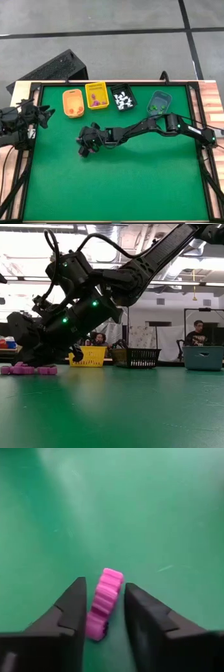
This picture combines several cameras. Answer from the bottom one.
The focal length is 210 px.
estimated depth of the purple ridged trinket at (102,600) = 95 mm.
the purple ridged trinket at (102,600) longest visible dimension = 33 mm.
